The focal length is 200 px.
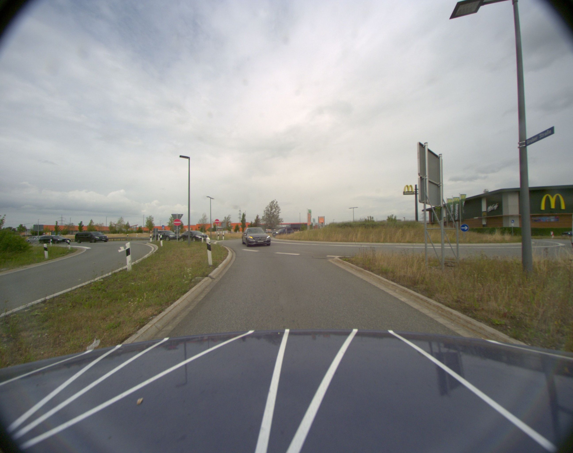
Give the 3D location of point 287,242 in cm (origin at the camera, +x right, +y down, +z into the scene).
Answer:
(-5, 134, 1916)

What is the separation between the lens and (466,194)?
4906cm

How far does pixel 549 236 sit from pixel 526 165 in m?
39.3

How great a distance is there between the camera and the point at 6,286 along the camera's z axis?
683cm

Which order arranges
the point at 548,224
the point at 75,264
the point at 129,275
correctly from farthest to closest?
the point at 548,224 → the point at 75,264 → the point at 129,275

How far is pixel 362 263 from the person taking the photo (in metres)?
7.41

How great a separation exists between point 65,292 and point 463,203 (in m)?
66.2

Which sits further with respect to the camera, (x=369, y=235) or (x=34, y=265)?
(x=369, y=235)

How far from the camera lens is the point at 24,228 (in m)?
75.0

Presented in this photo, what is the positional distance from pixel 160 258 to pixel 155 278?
4.77 meters

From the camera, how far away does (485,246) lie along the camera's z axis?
1371 centimetres

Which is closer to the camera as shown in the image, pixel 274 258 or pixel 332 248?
pixel 274 258

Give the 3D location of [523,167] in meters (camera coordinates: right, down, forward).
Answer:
(5.42, -1.41, 4.63)

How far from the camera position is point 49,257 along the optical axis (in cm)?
1354

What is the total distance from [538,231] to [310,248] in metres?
47.0

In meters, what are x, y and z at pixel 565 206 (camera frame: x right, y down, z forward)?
(53.36, -4.21, 38.63)

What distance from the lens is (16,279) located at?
809cm

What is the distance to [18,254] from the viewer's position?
52.5ft

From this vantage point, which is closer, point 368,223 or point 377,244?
point 377,244

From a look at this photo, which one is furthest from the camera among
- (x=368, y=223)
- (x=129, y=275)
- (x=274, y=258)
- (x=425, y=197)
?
(x=368, y=223)

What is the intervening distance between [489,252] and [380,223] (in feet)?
36.9

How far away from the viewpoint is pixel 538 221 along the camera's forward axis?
3955 centimetres

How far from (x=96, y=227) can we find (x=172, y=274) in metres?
97.5
